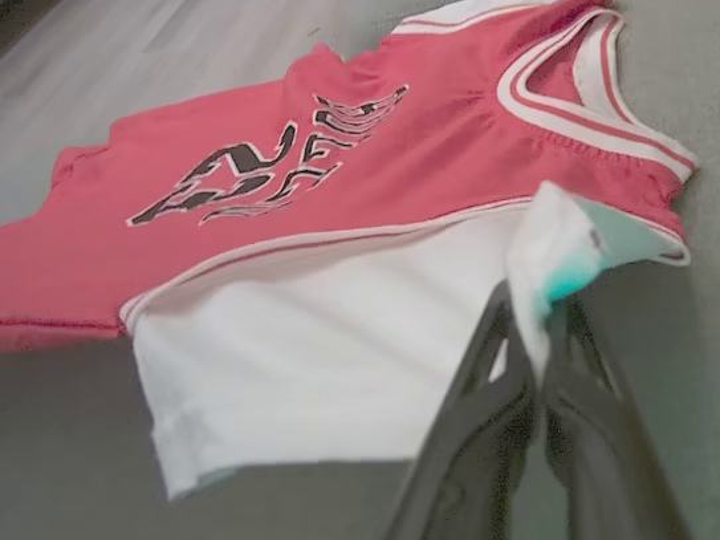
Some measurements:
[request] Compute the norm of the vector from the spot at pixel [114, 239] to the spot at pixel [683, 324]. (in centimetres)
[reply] Roughly 28.1 centimetres in a straight line.
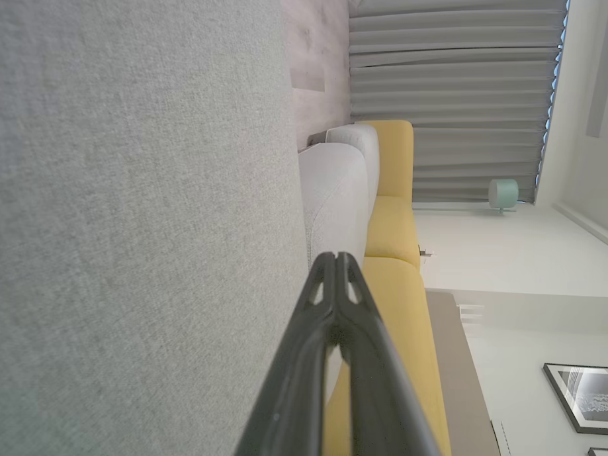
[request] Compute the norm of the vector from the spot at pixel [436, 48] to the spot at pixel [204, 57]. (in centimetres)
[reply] Roughly 366.1 centimetres in a straight line.
